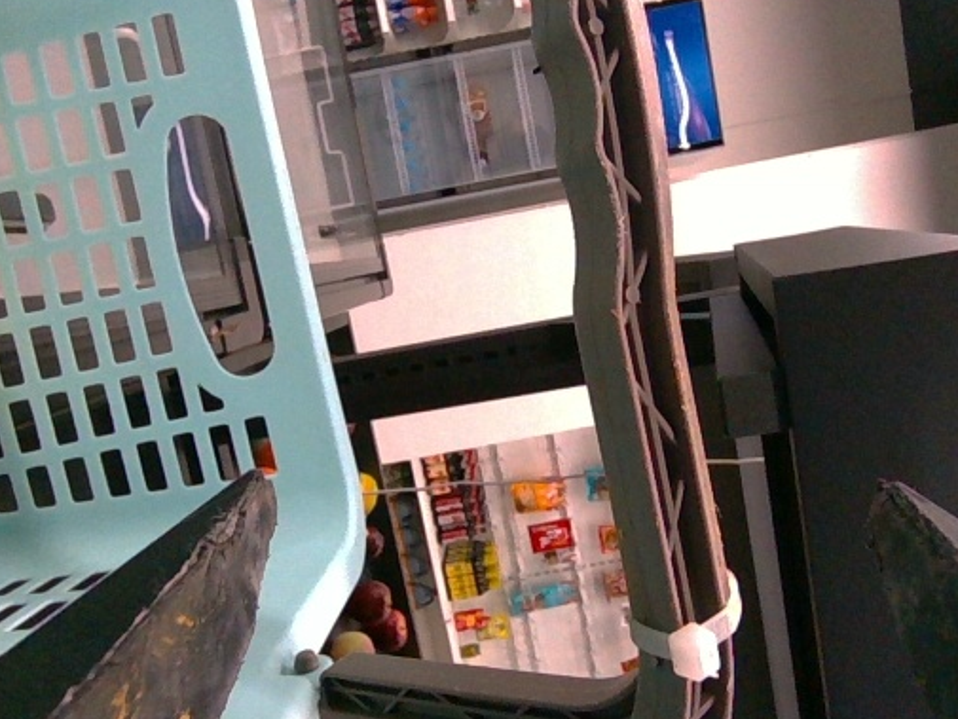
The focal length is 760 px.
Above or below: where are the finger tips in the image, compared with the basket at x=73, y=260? In the image, the finger tips are below the basket at x=73, y=260.
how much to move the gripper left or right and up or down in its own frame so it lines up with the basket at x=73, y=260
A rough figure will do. The alignment correction needed for the basket at x=73, y=260 in the gripper's frame is 19 cm to the left and 6 cm down.
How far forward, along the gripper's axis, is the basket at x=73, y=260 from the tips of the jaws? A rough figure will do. In the pointing direction, the distance still to close between the jaws and the basket at x=73, y=260 is 21 cm.
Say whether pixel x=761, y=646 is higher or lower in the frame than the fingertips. Pixel x=761, y=646 is lower in the frame.
